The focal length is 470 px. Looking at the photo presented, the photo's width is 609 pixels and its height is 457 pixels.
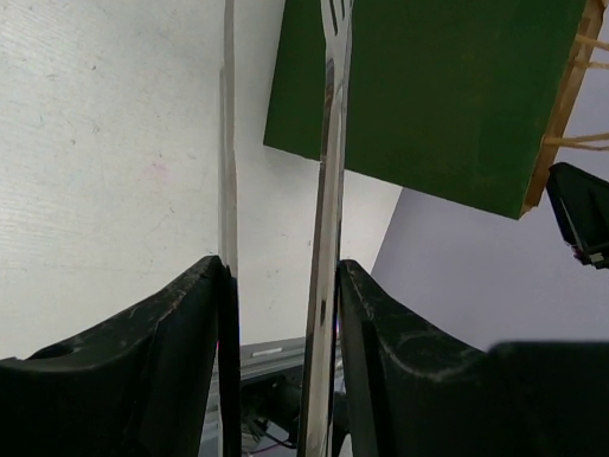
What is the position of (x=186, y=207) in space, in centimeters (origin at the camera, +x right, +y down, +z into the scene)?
(-11.5, -2.0, 45.1)

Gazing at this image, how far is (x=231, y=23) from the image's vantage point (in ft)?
1.366

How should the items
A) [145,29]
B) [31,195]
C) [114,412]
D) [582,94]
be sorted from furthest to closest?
[582,94] > [145,29] > [31,195] > [114,412]

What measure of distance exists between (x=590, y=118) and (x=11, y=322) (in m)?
0.896

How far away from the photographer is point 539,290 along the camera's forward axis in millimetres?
823

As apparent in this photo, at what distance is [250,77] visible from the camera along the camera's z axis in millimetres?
460

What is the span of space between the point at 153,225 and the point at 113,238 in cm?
4.1

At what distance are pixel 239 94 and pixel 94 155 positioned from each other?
0.163 m

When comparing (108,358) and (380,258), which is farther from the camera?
(380,258)

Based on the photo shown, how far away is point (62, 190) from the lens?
34.0 centimetres

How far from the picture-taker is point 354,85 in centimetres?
42.8

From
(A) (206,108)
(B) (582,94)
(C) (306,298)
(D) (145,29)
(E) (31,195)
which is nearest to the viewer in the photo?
(E) (31,195)

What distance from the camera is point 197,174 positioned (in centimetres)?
44.6

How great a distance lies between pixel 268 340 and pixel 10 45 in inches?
19.47

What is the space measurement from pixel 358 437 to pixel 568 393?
85 millimetres

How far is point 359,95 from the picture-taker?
428mm

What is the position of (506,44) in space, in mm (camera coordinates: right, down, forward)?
(157, -143, 357)

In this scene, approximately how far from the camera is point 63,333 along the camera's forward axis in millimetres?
383

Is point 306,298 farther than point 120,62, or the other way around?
point 306,298

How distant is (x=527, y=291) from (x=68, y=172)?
77.1 centimetres

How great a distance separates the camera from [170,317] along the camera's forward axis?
0.316ft

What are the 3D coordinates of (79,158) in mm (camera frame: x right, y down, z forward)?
(-168, -53, 343)

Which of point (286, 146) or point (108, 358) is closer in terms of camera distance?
point (108, 358)
